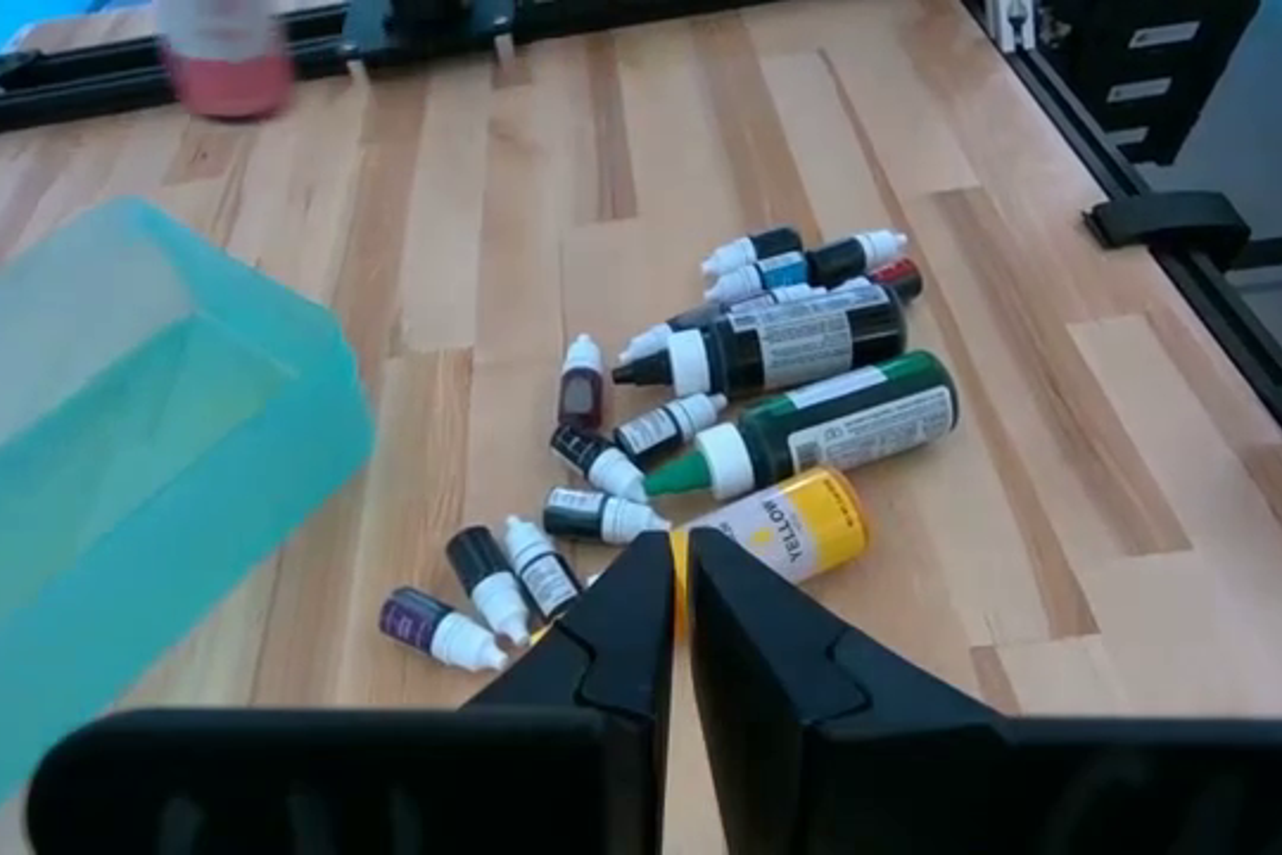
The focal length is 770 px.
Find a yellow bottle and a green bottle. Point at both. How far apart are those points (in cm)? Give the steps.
Yellow bottle: pixel (794, 523), depth ≈ 25.7 cm
Green bottle: pixel (870, 414), depth ≈ 28.1 cm
Gap across the image ≈ 5.0 cm
Depth gap = 28.1 - 25.7 = 2.4 cm
Total distance = √(gap across the image² + depth gap²) = √(5.0² + 2.4²) = 5.5 cm
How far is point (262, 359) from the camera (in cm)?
37.9
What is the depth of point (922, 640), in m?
0.261
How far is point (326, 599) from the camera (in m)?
0.300
